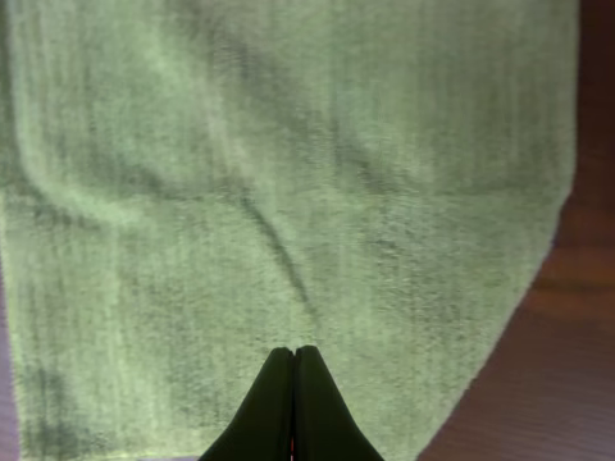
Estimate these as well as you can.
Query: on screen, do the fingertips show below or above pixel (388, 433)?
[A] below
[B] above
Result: [B] above
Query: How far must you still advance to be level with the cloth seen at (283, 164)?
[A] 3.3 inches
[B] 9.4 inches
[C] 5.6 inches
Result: [C] 5.6 inches
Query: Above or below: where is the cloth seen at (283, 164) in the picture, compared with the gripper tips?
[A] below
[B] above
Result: [B] above
